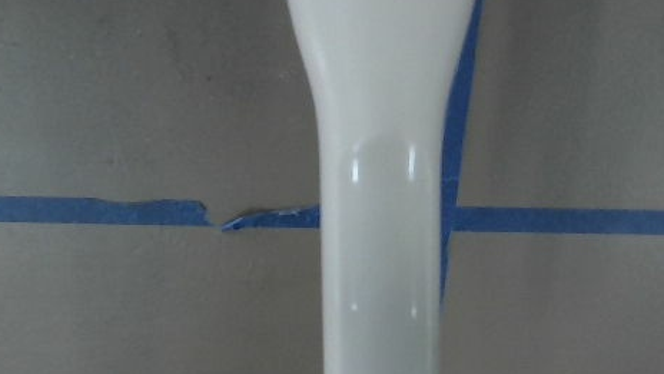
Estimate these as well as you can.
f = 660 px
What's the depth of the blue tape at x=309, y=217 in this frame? About 23.8cm
